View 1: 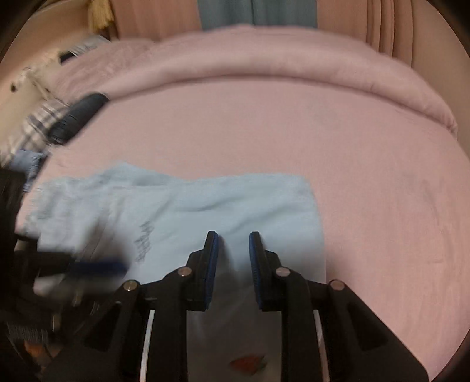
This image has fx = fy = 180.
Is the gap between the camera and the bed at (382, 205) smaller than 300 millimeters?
yep
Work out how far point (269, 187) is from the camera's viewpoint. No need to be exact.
169 millimeters
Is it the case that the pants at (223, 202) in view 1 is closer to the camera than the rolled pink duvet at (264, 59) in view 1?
yep
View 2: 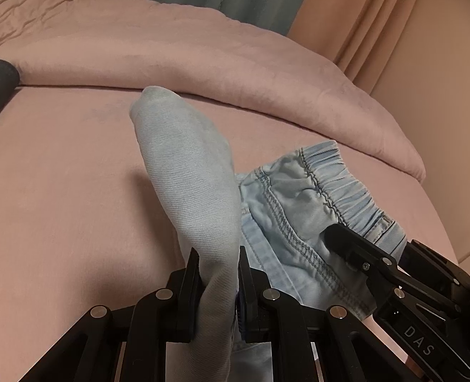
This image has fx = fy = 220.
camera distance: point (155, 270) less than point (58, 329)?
nope
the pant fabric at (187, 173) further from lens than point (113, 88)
nope
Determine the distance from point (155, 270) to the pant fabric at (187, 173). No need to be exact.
107 millimeters
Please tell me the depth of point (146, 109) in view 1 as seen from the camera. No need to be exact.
349 millimeters
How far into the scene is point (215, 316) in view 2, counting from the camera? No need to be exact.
71 millimeters
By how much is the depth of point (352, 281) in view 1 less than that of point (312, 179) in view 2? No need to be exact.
42 millimeters
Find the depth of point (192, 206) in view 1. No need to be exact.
166 millimeters
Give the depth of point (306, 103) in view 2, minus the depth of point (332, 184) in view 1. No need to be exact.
229 millimeters
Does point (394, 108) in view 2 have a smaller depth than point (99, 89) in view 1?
nope
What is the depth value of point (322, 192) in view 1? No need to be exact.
164 millimeters
